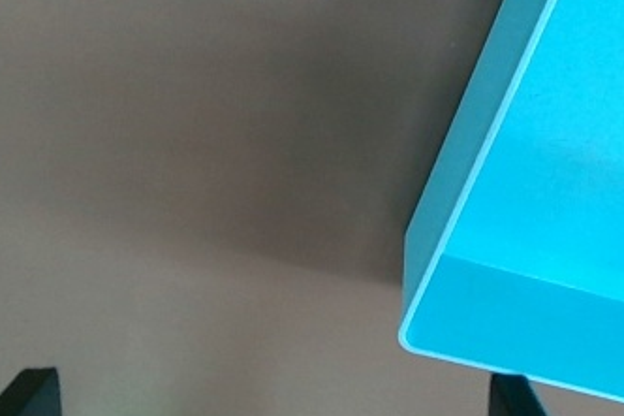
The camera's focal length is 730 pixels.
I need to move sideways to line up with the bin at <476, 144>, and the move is 93 mm to the right.
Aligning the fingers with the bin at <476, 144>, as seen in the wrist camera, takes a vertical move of 23 mm up.
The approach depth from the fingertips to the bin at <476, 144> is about 239 mm.
